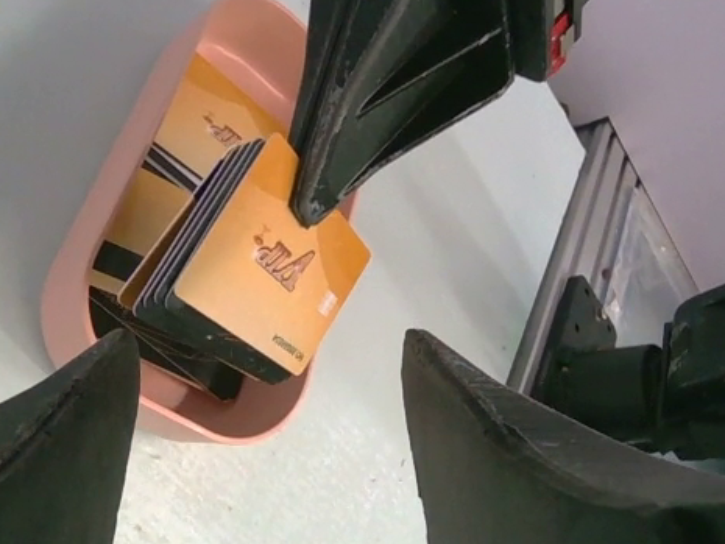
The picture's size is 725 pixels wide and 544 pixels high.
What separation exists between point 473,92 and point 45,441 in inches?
6.78

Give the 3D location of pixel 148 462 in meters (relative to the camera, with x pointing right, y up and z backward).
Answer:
(-0.082, -0.073, -0.249)

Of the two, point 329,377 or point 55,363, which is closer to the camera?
point 55,363

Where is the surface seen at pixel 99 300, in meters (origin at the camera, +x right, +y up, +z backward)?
(-0.098, -0.011, -0.238)

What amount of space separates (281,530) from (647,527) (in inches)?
10.28

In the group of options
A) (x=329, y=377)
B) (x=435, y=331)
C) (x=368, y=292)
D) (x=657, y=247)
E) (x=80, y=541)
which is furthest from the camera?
(x=657, y=247)

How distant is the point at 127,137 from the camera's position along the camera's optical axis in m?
0.247

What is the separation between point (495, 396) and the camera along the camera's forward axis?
104mm

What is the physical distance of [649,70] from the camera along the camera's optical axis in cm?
64.0

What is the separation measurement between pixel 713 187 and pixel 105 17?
0.618m

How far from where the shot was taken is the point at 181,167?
0.902 ft

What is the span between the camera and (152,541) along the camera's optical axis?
244mm

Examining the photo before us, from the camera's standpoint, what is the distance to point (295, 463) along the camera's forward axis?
305mm

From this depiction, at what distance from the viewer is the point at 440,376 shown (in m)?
0.117

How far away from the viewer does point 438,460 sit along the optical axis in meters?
0.117

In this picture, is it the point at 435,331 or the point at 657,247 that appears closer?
the point at 435,331

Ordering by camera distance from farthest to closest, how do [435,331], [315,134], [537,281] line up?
[537,281] > [435,331] > [315,134]

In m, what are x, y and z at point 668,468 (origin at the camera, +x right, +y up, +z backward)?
(0.033, -0.021, -0.078)

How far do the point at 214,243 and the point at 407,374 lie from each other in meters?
0.066

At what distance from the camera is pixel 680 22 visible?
60.4 cm

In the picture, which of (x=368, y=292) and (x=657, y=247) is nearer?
(x=368, y=292)

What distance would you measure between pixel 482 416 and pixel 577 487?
29mm
